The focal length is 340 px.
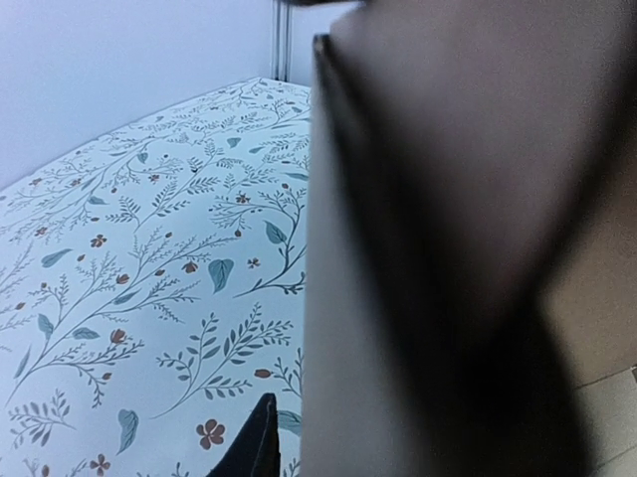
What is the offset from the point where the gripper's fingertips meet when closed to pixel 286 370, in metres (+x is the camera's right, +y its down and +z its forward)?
(-0.018, 0.030, 0.099)

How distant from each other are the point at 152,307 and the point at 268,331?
0.279ft

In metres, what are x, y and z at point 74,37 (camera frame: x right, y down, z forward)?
(-0.324, -0.264, 0.323)

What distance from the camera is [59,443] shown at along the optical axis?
131 millimetres

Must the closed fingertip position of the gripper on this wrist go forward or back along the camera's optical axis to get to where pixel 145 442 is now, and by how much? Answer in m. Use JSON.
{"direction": "forward", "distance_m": 0.053}

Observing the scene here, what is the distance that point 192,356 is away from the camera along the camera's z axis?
192 mm

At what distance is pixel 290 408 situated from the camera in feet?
0.565

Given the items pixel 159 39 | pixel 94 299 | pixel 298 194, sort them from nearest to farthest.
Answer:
pixel 94 299 < pixel 298 194 < pixel 159 39

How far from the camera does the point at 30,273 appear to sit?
0.731ft

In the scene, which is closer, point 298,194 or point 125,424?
point 125,424

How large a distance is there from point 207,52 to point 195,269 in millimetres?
467

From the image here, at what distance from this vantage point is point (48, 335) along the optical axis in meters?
0.184

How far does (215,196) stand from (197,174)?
5.0cm

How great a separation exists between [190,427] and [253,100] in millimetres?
513

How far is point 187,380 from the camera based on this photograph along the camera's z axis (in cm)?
17.9

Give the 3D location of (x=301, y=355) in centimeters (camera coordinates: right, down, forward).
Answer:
(-0.9, 7.5, 20.0)

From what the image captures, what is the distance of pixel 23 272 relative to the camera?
22.2 centimetres

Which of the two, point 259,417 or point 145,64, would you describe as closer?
point 259,417

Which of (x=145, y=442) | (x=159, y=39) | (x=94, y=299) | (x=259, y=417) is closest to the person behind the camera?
(x=259, y=417)

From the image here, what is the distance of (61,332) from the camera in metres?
0.188

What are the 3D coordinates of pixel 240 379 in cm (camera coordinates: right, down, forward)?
(-4.4, 8.6, 18.4)

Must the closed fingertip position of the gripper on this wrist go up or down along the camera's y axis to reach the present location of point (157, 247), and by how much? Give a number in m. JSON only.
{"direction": "up", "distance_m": 0.040}

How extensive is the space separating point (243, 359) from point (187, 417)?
1.98 inches

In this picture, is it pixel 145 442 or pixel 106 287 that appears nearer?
pixel 145 442

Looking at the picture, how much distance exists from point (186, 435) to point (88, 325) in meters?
0.110

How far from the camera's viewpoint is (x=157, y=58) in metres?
0.456

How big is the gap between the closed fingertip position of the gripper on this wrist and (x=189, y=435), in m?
0.108
